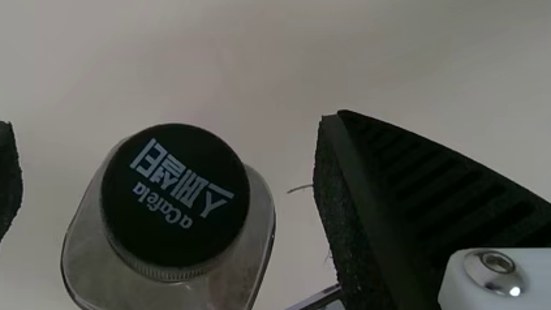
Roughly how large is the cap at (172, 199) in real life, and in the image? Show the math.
Actual span ≈ 3.9 cm
Edges: (118, 253), (227, 145)
Span in the image = √((227 - 118)² + (253 - 145)²) = 153 px
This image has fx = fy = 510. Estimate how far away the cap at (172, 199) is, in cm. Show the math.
Depth = focal length × actual span / span in the image = 510 × 3.9 / 153 = 13.0 cm
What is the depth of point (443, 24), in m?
0.369
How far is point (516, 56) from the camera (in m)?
0.360
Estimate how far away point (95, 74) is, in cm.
32.8
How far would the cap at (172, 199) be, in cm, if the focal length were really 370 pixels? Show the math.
Depth = focal length × actual span / span in the image = 370 × 3.9 / 153 = 9.4 cm
